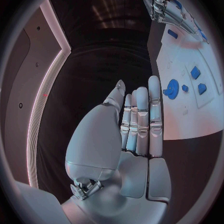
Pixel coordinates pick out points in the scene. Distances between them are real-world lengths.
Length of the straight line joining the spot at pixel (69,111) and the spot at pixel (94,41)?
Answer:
127.5 centimetres
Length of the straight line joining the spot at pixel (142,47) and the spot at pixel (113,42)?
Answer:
59.2 centimetres
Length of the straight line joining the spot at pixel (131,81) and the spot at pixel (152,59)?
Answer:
41.0 centimetres
